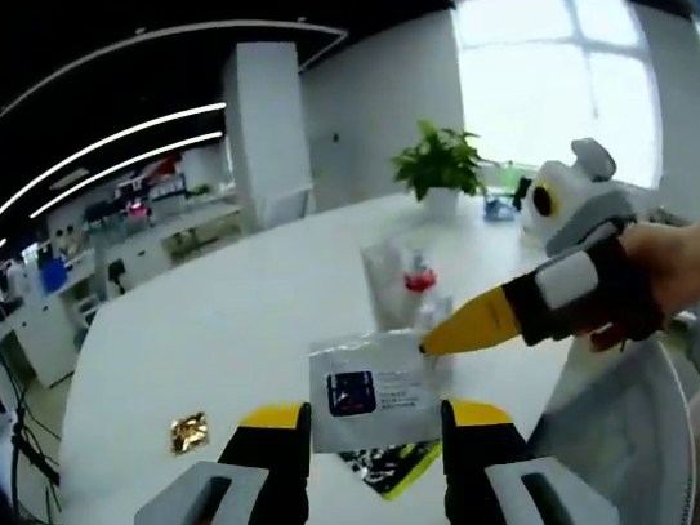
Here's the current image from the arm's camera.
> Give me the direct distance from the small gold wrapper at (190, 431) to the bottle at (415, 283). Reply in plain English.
Between the small gold wrapper at (190, 431) and the bottle at (415, 283), the distance is 0.37 meters.
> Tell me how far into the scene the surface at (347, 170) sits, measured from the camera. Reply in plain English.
The surface at (347, 170) sits 3.17 meters from the camera.
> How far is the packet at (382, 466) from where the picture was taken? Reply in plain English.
In this image, the depth of the packet at (382, 466) is roughly 0.22 meters.
